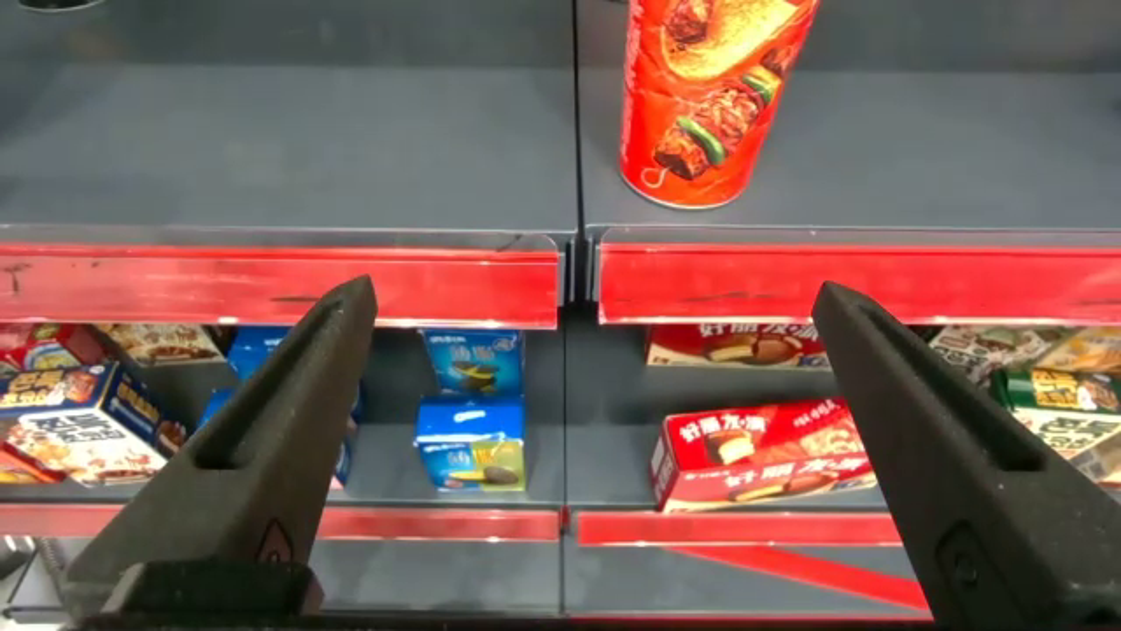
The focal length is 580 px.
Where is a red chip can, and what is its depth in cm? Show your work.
Position in the image: (712, 88)
Edge pixels: (625, 98), (777, 105)
Size in pixels = sqrt((777 - 625)^2 + (105 - 98)^2) = 152 px
Actual size ≈ 6.2 cm
Distance = focal length * actual size / size in pixels = 580 * 6.2 / 152 = 23.7 cm
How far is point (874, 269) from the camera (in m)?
0.268
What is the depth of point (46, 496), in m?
0.549
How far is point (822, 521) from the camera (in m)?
0.560
